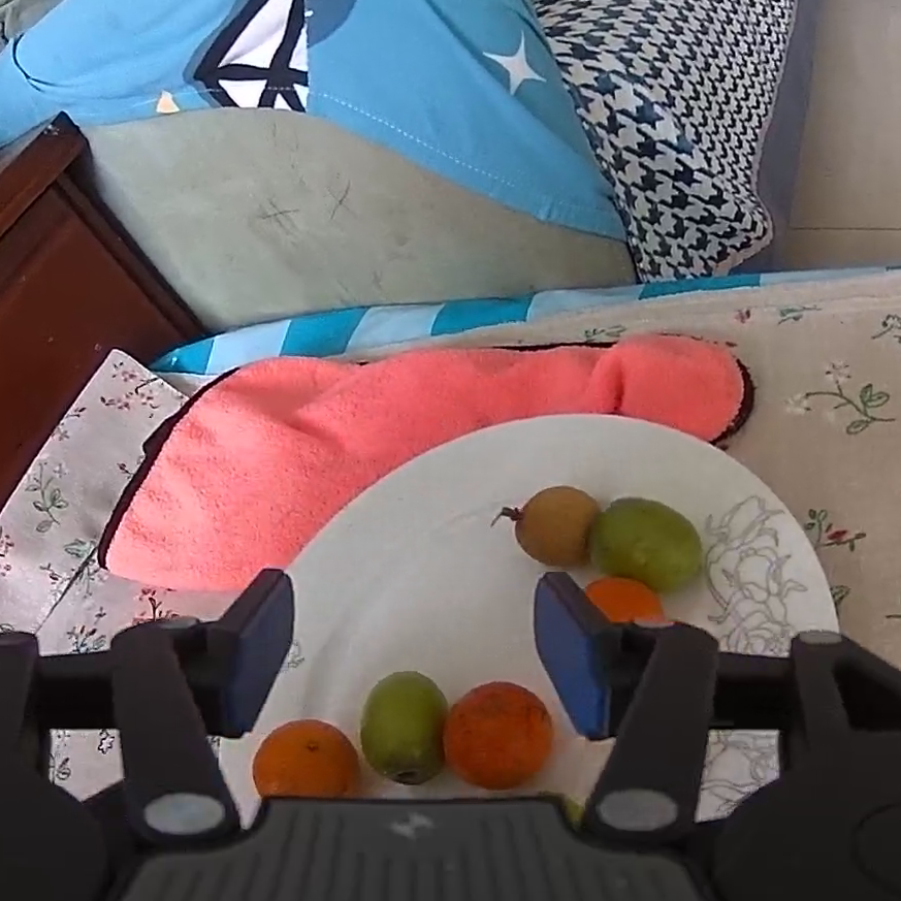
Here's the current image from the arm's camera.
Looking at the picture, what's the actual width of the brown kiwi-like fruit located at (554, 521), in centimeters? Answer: 2.8 centimeters
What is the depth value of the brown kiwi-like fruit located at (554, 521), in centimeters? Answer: 23.6 centimeters
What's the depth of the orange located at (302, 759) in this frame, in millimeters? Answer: 213 millimeters
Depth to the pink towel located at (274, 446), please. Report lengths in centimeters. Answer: 33.4 centimeters
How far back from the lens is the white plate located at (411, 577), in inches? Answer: 10.8 inches
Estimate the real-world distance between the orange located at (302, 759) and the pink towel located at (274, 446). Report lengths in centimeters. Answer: 15.2 centimeters
